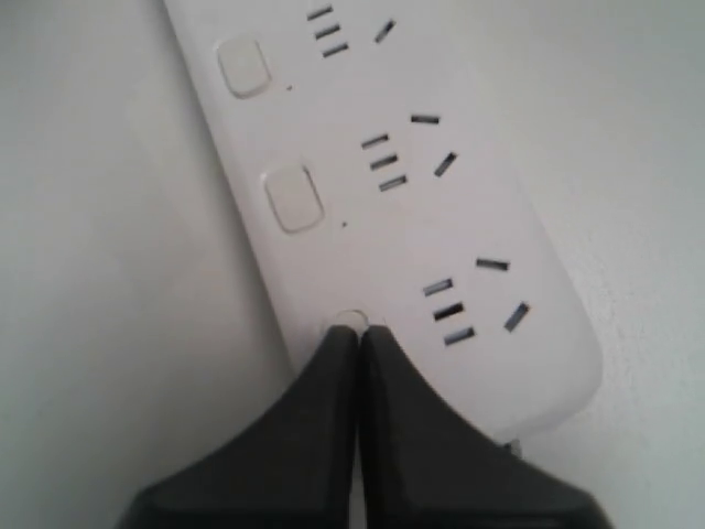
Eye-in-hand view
The move that takes the tool tip to the power strip, in its own frame, is 0.01 m to the right, 0.03 m up and 0.03 m forward.
Along the tool axis, the switch seen at (243,65) sits beyond the tool tip by 0.06 m.
To grasp the switch seen at (243,65), the jaws have to slide left.
To bring the jaws onto the switch seen at (243,65) vertically in the wrist view, the gripper should travel 0.07 m up.
